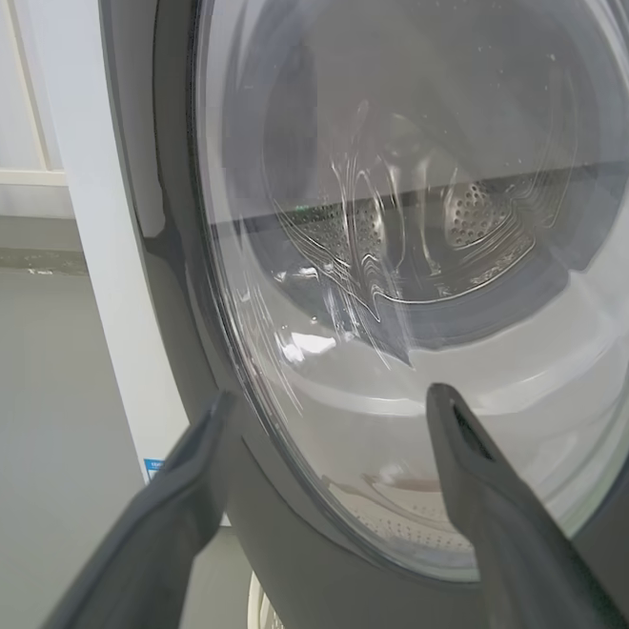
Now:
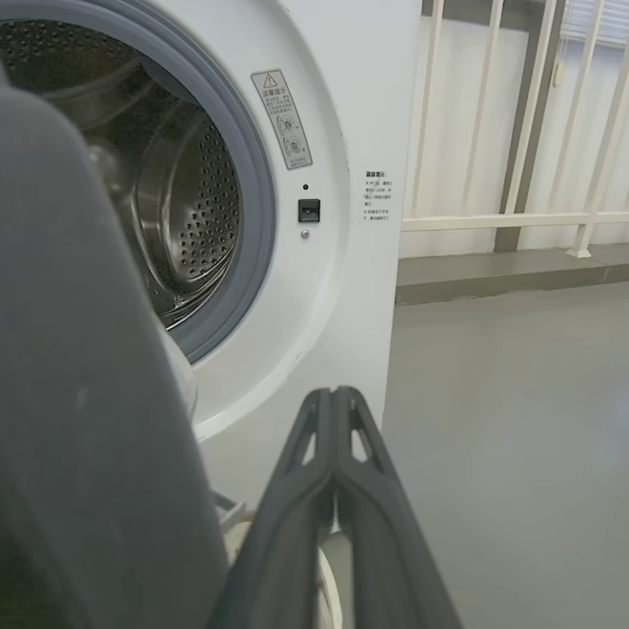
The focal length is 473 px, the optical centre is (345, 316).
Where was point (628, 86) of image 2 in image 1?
out of view
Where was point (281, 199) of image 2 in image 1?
out of view
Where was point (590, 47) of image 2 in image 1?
out of view
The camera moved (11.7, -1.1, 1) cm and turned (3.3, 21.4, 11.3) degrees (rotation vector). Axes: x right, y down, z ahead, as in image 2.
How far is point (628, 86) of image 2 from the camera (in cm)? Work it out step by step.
Match in image 1: out of view, so can't triangulate
Depth ~ 137.6 cm
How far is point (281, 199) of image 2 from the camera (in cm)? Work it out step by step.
Match in image 1: out of view, so can't triangulate
Depth ~ 42.6 cm
